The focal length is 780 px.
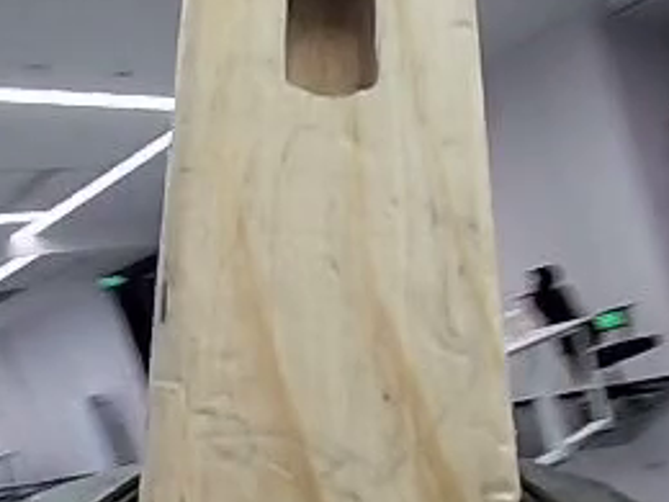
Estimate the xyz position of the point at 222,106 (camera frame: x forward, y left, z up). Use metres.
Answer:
(0.098, 0.013, 0.016)

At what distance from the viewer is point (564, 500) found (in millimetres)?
73

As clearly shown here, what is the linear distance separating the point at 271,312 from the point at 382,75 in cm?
3.3

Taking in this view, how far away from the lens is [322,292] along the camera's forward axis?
8.7cm

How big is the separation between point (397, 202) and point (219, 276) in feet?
0.072

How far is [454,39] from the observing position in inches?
4.13

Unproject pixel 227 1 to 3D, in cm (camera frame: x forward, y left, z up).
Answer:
(10.6, 1.3, 2.9)

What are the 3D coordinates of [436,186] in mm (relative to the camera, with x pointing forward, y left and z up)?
(94, -12, 7)

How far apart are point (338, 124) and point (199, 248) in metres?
0.023

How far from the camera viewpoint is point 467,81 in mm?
102

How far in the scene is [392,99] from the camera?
0.100 metres

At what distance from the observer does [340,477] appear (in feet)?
0.250

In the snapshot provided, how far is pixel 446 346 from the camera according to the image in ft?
0.277

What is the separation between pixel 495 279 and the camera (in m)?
0.090

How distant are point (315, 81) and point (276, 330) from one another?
0.037 metres

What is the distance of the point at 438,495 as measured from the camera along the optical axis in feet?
0.249

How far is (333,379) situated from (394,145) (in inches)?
1.19
